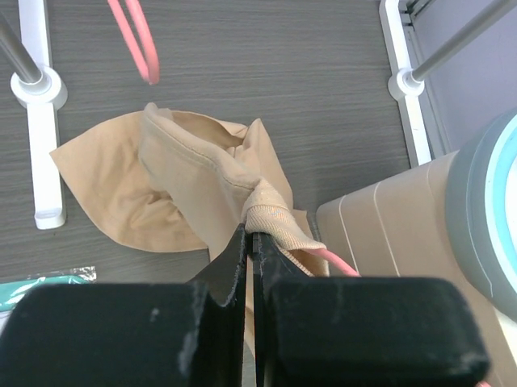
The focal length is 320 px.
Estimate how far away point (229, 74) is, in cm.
50.2
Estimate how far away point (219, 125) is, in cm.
41.6
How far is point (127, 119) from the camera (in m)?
0.395
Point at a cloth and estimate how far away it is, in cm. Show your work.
Location: (148, 191)
Edges: (184, 250), (204, 116)
Size in the image = sqrt((204 - 184)^2 + (250 - 116)^2) = 135 px
Actual size ≈ 17.7 cm
Depth = focal length * actual size / size in the image = 320 * 17.7 / 135 = 42.0 cm
